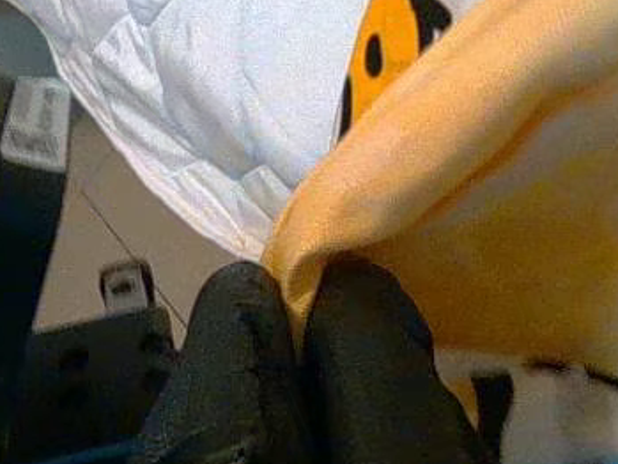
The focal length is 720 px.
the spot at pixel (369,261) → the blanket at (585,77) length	0.030 m
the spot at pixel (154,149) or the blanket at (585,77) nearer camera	The blanket at (585,77)
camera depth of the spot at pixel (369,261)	0.085 m
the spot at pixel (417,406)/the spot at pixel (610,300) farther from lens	The spot at pixel (610,300)
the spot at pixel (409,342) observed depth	0.075 m
